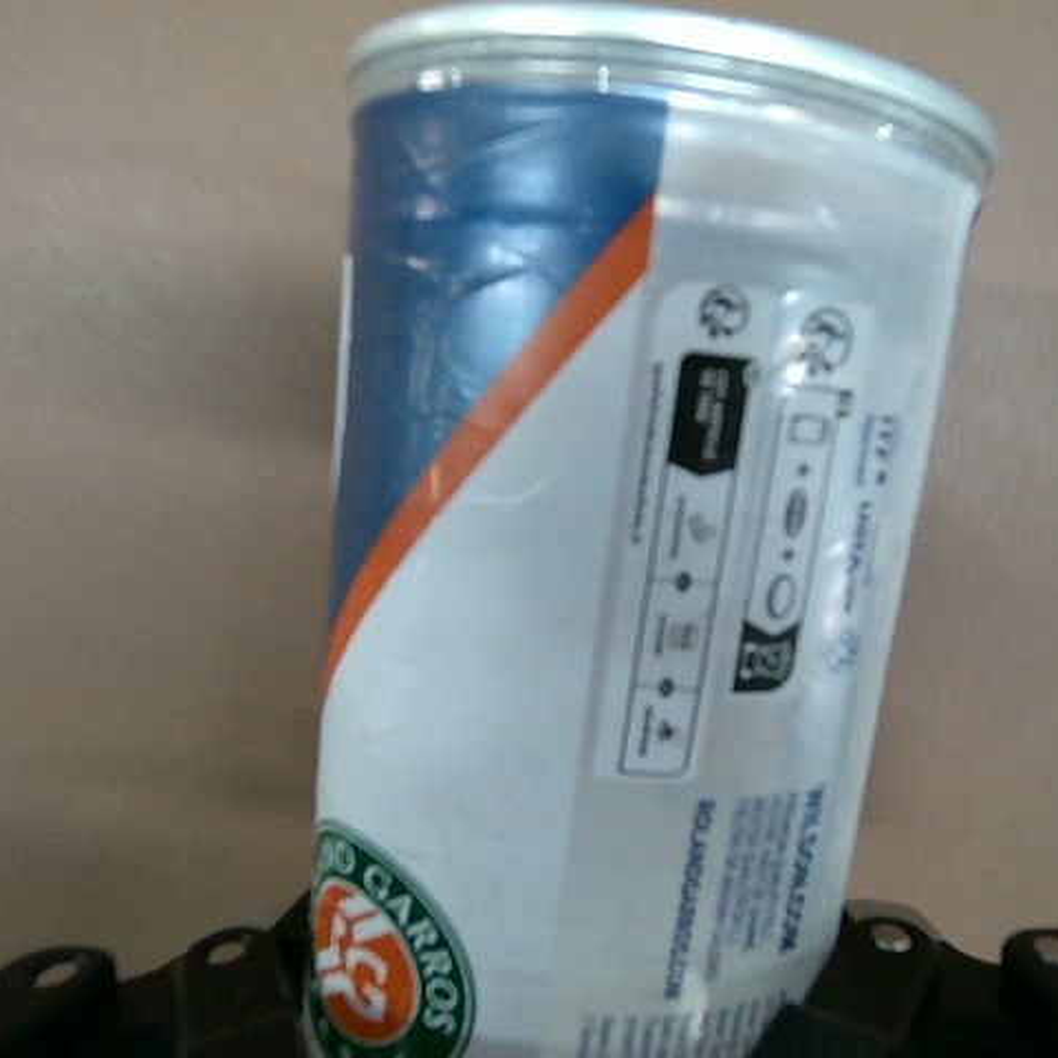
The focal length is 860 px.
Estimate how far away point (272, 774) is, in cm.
19.5
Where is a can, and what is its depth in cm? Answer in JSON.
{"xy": [660, 241], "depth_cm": 8.2}
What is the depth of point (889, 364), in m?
0.092
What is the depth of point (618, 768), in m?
0.090
